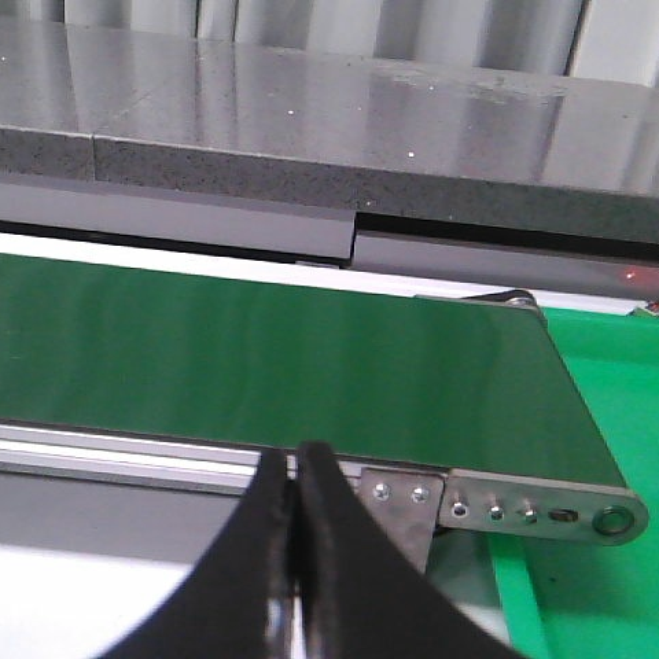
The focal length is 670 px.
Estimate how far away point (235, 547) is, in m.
0.081
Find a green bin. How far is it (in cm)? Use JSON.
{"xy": [639, 413], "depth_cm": 44.0}
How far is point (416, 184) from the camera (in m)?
0.549
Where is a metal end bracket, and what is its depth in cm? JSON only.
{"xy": [515, 510], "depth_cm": 27.3}
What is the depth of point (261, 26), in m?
1.035
